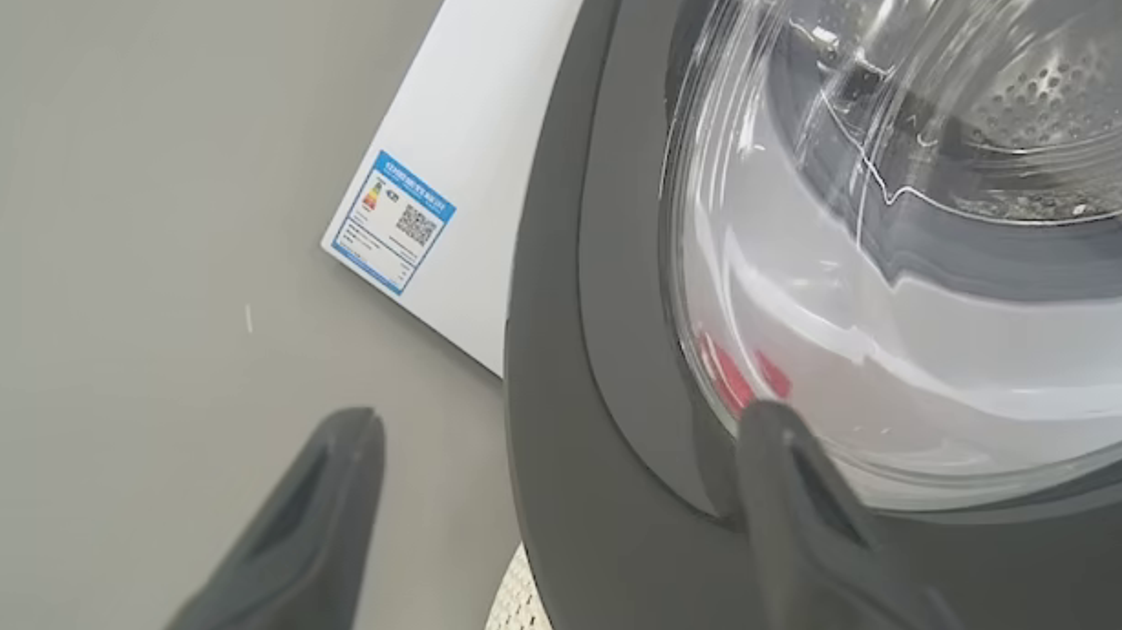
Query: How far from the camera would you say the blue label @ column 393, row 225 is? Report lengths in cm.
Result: I'd say 70.4 centimeters.
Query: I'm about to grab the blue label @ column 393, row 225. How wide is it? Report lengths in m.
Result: Just about 0.076 meters.
